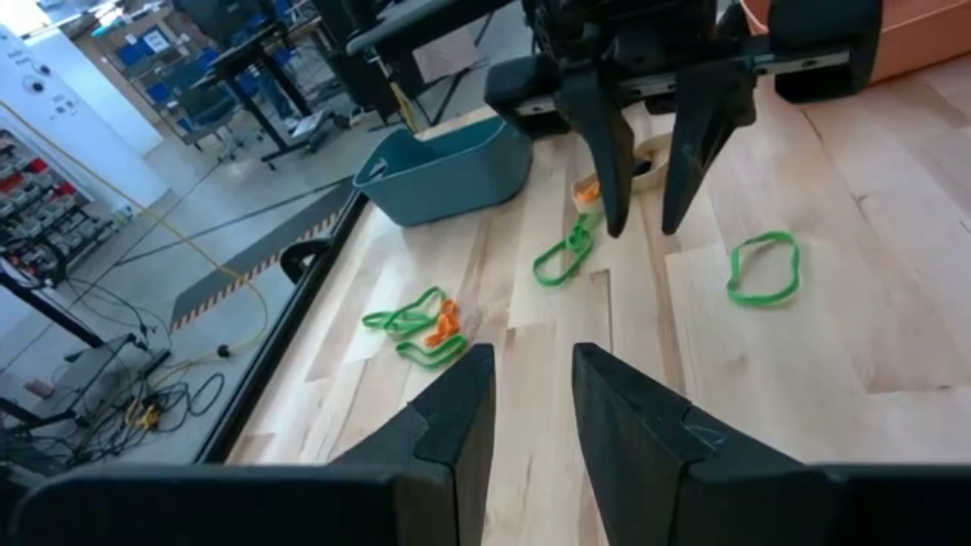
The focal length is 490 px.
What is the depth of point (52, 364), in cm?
301.9
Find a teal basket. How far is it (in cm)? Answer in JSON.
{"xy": [433, 179], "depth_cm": 53.8}
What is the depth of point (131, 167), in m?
4.960
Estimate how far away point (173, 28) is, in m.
4.884
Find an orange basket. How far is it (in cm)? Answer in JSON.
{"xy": [926, 37], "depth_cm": 38.4}
